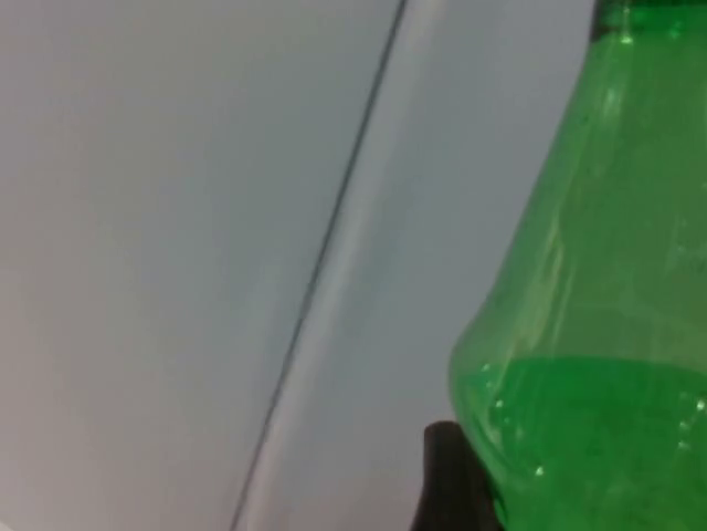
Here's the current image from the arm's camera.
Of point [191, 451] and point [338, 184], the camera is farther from point [191, 451].
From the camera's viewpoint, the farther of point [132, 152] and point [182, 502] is point [182, 502].
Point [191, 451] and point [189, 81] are twenty-four centimetres apart.
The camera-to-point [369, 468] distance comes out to thirty-nine centimetres.
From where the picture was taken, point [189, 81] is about thirty-seven centimetres away.
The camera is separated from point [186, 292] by forty-two centimetres.
